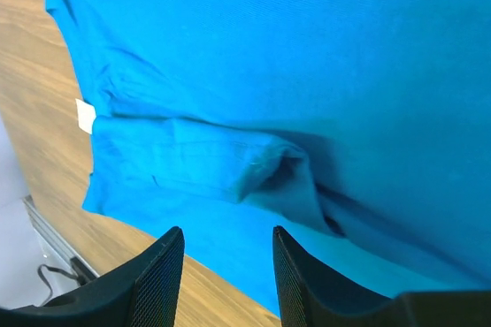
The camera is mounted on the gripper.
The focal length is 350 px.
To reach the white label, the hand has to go left.
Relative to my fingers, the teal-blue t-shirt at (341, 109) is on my right.
